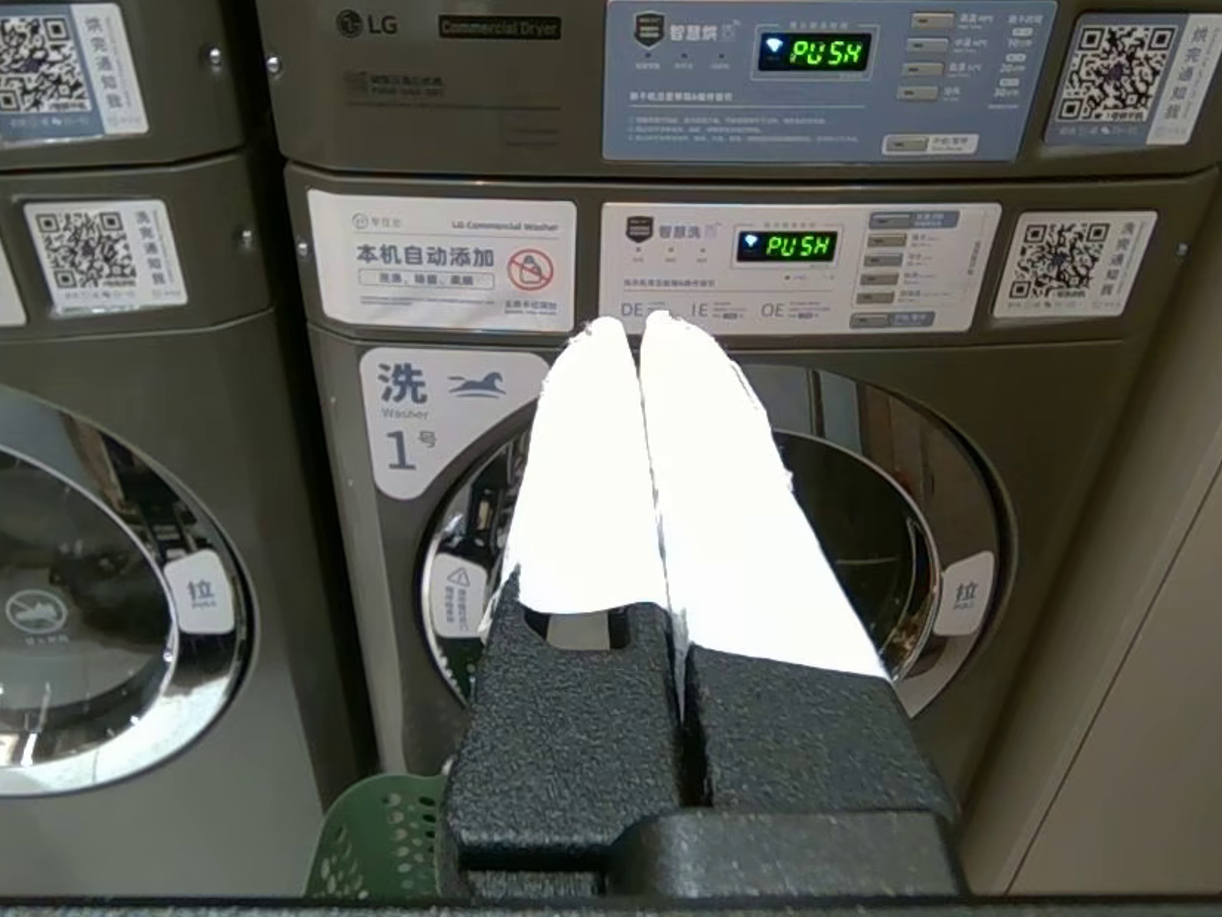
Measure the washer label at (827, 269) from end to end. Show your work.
True size ≈ 27.7 cm
Edge pixels: (601, 269), (984, 269)
Size in pixels = 984 - 601 = 383 px
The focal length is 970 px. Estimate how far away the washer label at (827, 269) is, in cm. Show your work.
Distance from the camera = focal length × true size / size in pixels = 970 × 27.7 / 383 = 70.2 cm
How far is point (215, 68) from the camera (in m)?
0.655
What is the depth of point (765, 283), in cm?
69.5
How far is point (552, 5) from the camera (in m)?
0.587
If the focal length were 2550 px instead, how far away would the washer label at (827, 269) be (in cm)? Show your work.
Distance from the camera = focal length × true size / size in pixels = 2550 × 27.7 / 383 = 184.4 cm
